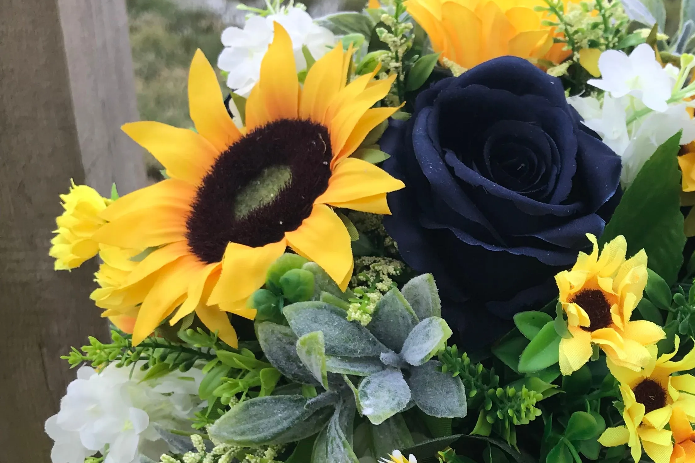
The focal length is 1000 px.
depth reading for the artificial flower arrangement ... 33.8 centimetres
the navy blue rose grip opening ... 7.7 centimetres
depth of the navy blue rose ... 31.4 centimetres
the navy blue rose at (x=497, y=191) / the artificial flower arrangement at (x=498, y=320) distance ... 4.7 centimetres
